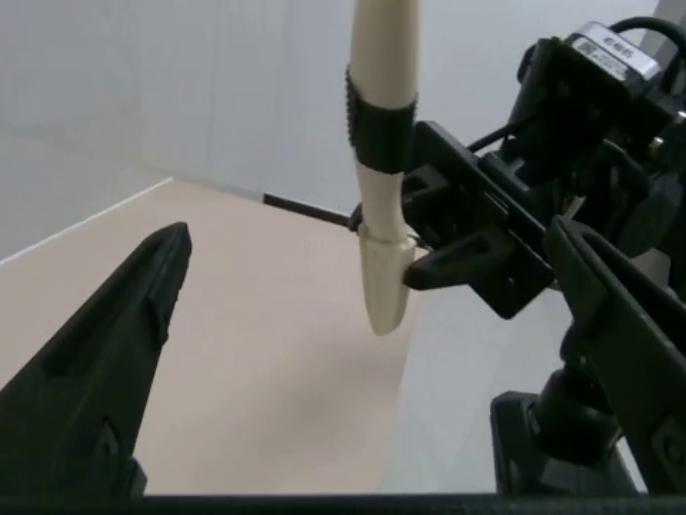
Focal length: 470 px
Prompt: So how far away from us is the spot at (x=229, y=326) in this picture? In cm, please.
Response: 65 cm

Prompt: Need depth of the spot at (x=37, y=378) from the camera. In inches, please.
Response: 3 in

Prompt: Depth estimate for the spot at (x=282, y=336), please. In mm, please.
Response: 660 mm

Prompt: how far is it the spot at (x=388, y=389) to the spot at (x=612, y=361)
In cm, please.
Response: 53 cm

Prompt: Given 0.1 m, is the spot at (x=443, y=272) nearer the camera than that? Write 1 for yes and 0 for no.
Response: 0

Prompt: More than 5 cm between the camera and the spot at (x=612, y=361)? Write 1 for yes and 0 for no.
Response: 1

